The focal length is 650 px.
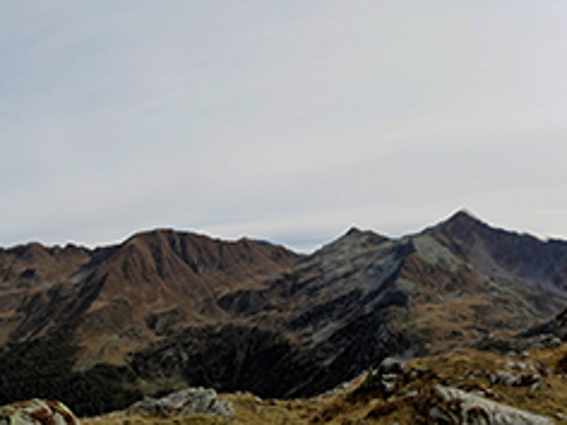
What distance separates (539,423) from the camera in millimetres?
32897

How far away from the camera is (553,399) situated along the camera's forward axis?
4217 cm

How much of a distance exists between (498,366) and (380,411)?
18.3 metres

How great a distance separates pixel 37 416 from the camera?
26.9 metres

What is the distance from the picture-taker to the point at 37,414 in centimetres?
2695

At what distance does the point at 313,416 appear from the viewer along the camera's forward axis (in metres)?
45.2

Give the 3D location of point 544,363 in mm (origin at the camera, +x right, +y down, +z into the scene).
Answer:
(20374, 12375, 56340)

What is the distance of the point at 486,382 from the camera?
45.9 m

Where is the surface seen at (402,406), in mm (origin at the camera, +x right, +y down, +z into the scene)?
(5539, 9982, 34464)

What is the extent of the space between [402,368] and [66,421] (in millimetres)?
31152

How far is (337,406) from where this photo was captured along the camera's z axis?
45.4 meters

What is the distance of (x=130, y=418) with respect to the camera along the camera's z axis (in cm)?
4156

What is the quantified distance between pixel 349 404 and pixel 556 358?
21.3 meters

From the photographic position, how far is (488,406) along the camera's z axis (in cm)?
3206

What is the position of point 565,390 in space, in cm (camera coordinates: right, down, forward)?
(1756, 1154, 4486)

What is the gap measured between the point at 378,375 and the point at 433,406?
19625 mm
